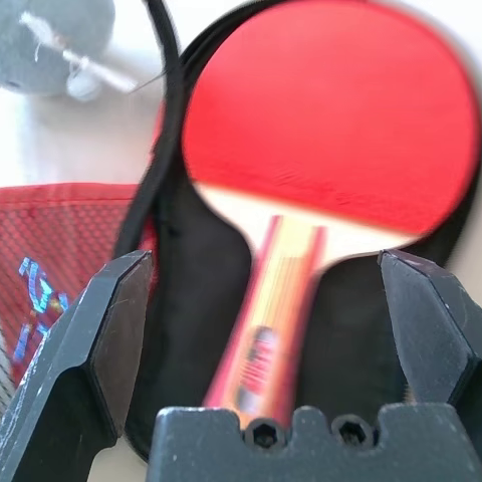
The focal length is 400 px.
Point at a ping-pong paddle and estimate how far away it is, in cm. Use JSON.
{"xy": [330, 140], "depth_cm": 19.7}
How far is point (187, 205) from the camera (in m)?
0.195
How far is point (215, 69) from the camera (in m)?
0.214
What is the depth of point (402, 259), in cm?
10.3
